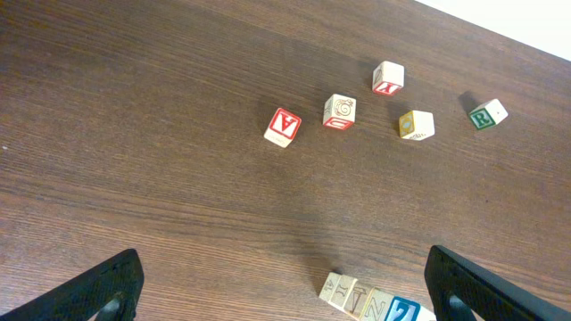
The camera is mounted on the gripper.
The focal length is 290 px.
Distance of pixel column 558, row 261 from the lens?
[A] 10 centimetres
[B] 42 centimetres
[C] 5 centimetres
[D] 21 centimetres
[B] 42 centimetres
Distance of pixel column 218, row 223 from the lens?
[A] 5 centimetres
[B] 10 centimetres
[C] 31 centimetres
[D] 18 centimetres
[C] 31 centimetres
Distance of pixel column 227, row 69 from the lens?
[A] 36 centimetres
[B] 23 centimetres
[A] 36 centimetres
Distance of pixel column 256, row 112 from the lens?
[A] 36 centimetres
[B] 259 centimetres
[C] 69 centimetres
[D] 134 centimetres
[A] 36 centimetres
